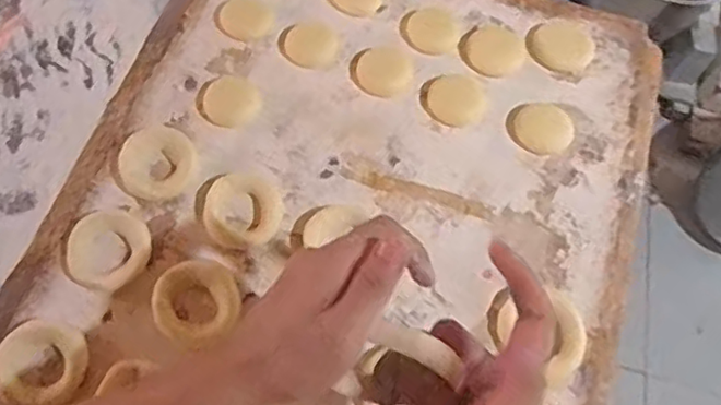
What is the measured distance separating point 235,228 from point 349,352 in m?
0.197

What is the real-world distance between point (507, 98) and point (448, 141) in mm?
71

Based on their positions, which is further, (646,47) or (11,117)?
(646,47)

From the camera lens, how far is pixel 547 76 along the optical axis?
63.0 cm

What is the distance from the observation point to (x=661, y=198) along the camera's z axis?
67.46 inches

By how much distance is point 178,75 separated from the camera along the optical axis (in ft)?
1.912

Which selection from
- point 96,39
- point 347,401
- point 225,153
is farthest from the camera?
point 96,39

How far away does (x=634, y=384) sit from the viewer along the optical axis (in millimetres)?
1586

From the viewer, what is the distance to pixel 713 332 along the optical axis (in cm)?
157.8

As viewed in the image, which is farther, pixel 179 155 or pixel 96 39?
pixel 96 39

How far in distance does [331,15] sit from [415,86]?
0.107 m

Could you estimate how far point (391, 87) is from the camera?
23.98 inches

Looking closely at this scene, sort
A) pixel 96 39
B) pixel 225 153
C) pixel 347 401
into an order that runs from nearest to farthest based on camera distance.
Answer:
pixel 347 401 → pixel 225 153 → pixel 96 39

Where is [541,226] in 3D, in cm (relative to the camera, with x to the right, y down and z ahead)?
(14.2, 1.5, 58.4)

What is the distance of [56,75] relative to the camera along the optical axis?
606 millimetres

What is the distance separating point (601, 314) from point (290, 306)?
0.952 ft

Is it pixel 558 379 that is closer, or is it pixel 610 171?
pixel 558 379

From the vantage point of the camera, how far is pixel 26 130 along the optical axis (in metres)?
0.585

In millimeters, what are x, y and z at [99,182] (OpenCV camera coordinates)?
(-220, -16, 540)

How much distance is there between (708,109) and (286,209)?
1.467 metres

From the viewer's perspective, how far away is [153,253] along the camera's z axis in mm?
523

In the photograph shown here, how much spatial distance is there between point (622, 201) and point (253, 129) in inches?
12.40

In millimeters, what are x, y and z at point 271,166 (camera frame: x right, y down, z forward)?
(-78, -32, 567)
